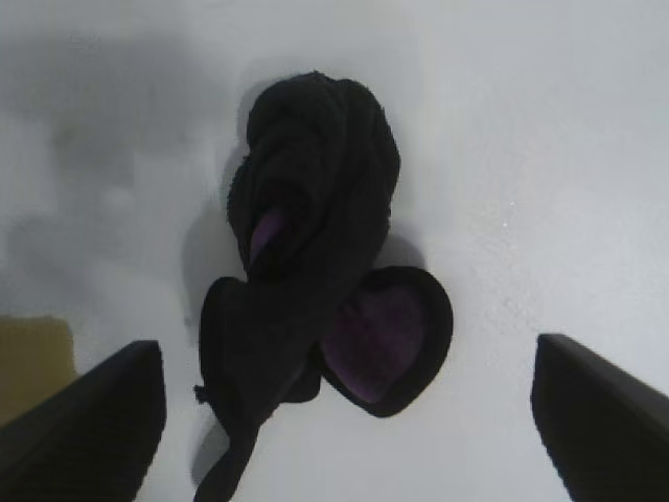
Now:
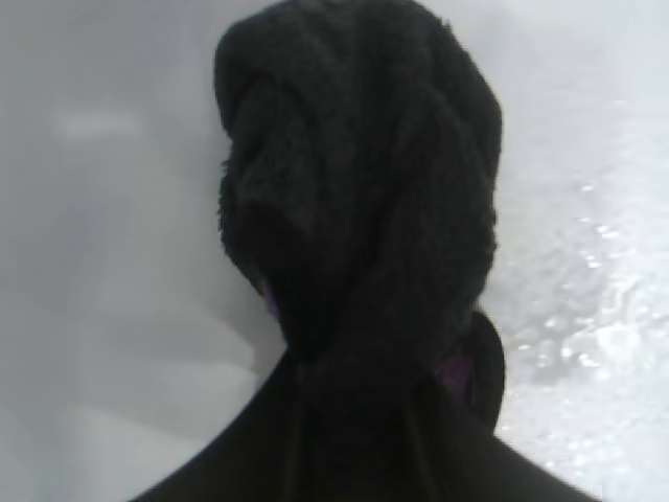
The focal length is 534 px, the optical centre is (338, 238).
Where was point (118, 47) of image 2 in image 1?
[12, 215]
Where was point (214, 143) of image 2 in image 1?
[73, 263]
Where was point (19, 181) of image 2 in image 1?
out of view
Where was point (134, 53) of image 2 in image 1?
[21, 218]
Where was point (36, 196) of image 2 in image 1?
out of view
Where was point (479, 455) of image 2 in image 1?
on the gripper
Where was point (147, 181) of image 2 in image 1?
[37, 291]
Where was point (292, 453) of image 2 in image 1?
on the gripper
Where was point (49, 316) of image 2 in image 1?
out of view
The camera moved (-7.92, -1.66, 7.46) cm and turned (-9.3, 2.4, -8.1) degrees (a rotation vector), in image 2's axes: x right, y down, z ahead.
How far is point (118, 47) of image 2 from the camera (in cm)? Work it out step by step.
In image 1: (12, 215)
Lens distortion: small
With the camera's turn undone = (12, 215) rotated by (9.3, -2.4, 8.1) degrees = (-16, 75)
Shift in x = -16 - 118 = -134 px
Pixels from centre = -16 - 338 = -354 px
Depth = (focal length · move right - pixels from centre · move ahead) / shift = (534 · (-7.92) - (-354) · 7.46) / (-134) = (-4229.28 - (-2640.84)) / (-134) = -1588.44 / (-134) = 11.9 cm
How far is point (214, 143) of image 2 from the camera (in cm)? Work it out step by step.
In image 1: (73, 263)
Lens distortion: small
With the camera's turn undone = (73, 263) rotated by (9.3, -2.4, 8.1) degrees = (47, 135)
Shift in x = 47 - 214 = -167 px
Pixels from centre = 47 - 338 = -291 px
Depth = (focal length · move right - pixels from centre · move ahead) / shift = (534 · (-7.92) - (-291) · 7.46) / (-167) = (-4229.28 - (-2170.86)) / (-167) = -2058.42 / (-167) = 12.3 cm
